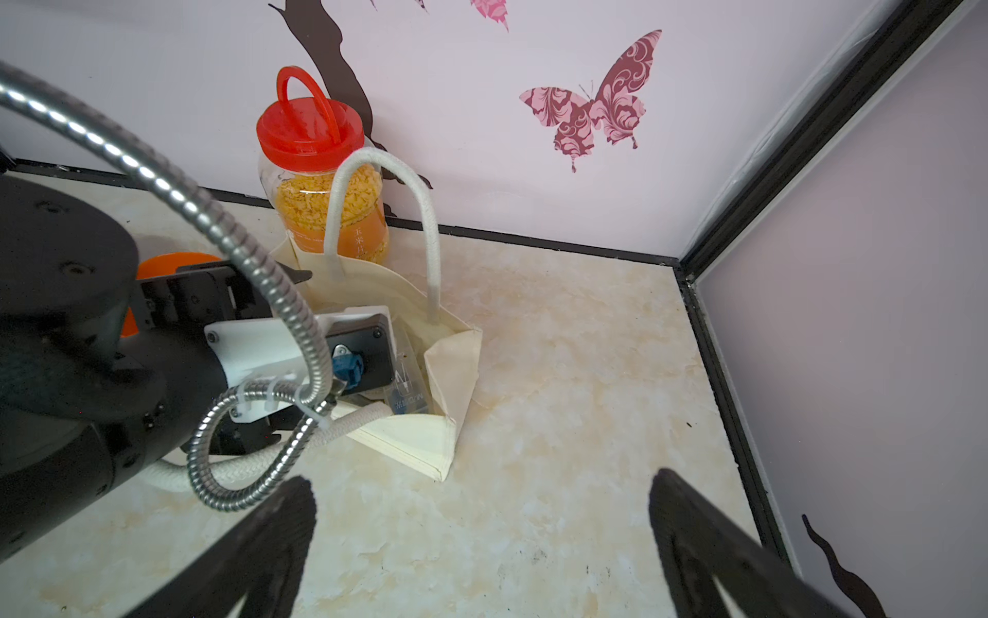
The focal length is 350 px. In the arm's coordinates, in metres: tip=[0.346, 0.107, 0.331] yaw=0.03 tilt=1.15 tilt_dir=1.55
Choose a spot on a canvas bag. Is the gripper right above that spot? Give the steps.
Canvas bag: pixel (417, 439)
Spot straight below the gripper: (449, 570)
Offset right in the picture ≈ -0.039 m
Offset up in the picture ≈ 0.092 m
Picture right, in the arm's axes = (cos(yaw), sin(yaw)) = (cos(0.03), sin(0.03)) = (1.000, 0.030)
Picture up, in the arm's axes = (-sin(yaw), cos(yaw)) = (-0.030, 1.000)
Move = offset right * picture right + offset up * picture up = -0.039 * (1.000, 0.030) + 0.092 * (-0.030, 1.000) = (-0.042, 0.091) m
Goal = tip + move = (0.346, 0.107) + (-0.042, 0.091) = (0.304, 0.198) m
Distance to move = sqrt((-0.042)^2 + 0.091^2) = 0.100 m
Lined up (within 0.02 m)? 0.100 >= 0.02, so no
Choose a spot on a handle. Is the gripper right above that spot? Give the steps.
Handle: pixel (289, 71)
Spot straight below the gripper: (449, 570)
Offset right in the picture ≈ -0.193 m
Offset up in the picture ≈ 0.365 m
Picture right, in the arm's axes = (cos(yaw), sin(yaw)) = (cos(0.03), sin(0.03)) = (1.000, 0.030)
Picture up, in the arm's axes = (-sin(yaw), cos(yaw)) = (-0.030, 1.000)
Move = offset right * picture right + offset up * picture up = -0.193 * (1.000, 0.030) + 0.365 * (-0.030, 1.000) = (-0.204, 0.359) m
Goal = tip + move = (0.346, 0.107) + (-0.204, 0.359) = (0.142, 0.466) m
Distance to move = sqrt((-0.204)^2 + 0.359^2) = 0.413 m
Lined up (within 0.02 m)? 0.413 >= 0.02, so no
